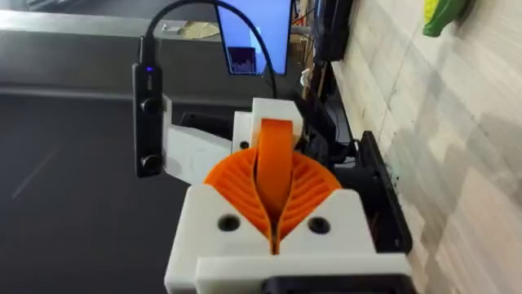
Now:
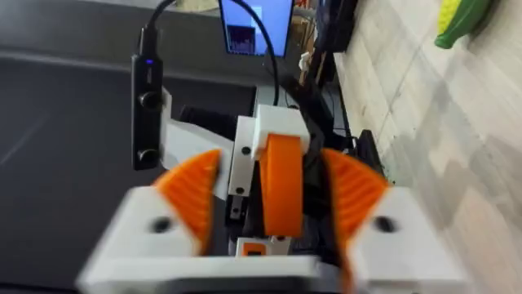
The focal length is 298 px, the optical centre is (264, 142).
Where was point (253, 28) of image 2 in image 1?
[253, 48]
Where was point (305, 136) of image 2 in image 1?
[297, 121]
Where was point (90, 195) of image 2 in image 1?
[99, 223]
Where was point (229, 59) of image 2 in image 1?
[232, 81]
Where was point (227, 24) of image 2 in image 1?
[227, 47]
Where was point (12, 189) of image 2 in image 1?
[23, 221]
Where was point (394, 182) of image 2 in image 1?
[397, 178]
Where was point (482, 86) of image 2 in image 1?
[472, 68]
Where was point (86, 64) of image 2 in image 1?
[93, 94]
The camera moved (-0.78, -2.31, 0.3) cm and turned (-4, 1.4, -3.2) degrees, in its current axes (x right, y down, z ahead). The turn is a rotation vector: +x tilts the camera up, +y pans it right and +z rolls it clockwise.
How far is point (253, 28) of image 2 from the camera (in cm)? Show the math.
Match in image 1: (253, 48)
Lens distortion: small
With the camera's turn undone = (253, 48) rotated by (4, -1.4, 3.2) degrees = (251, 24)
Parallax in y = 24 - 28 = -4 px, too small to triangulate
Estimated depth ≈ 163.1 cm
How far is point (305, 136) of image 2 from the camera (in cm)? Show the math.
Match in image 1: (297, 121)
Lens distortion: small
With the camera's turn undone = (297, 121) rotated by (4, -1.4, 3.2) degrees = (292, 102)
Parallax in y = 102 - 136 = -34 px
Pixels from centre = 102 - 142 = -40 px
Depth = (focal length * move down - pixels from centre * move ahead) / parallax = (298 * (-2.31) - (-40) * 0.3) / (-34) = (-688.38 - (-12)) / (-34) = -676.38 / (-34) = 19.9 cm
